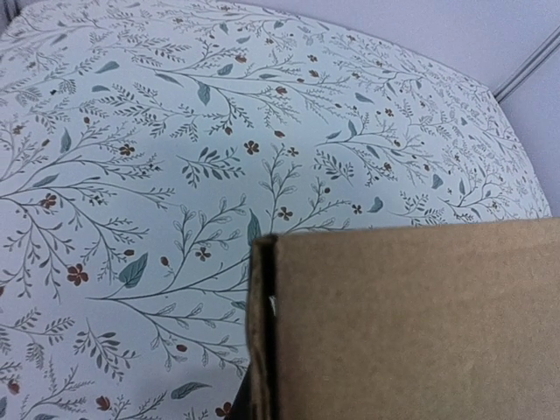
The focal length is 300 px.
Prompt: Give me the direct distance from the spot at (x=170, y=255) to the spot at (x=100, y=276). Give it in cm.
Response: 6.2 cm.

Prompt: Camera distance of the spot at (x=45, y=287), in cm?
Response: 18.7 cm.

Prompt: Distance of the spot at (x=431, y=67) relative to the spot at (x=89, y=31), in cm?
Response: 66.2 cm.

Prompt: Based on this photo, what's the distance between the spot at (x=229, y=328) and the spot at (x=159, y=20), in cm?
Response: 42.1 cm.

Prompt: Estimate the distance between the camera and the spot at (x=431, y=67). Give it in cm.
Response: 56.0 cm.

Prompt: What's the camera depth reading for the spot at (x=100, y=276), in cm?
Response: 20.8 cm.

Prompt: So which is further, the spot at (x=89, y=31) or the spot at (x=229, y=328)?
Response: The spot at (x=89, y=31).

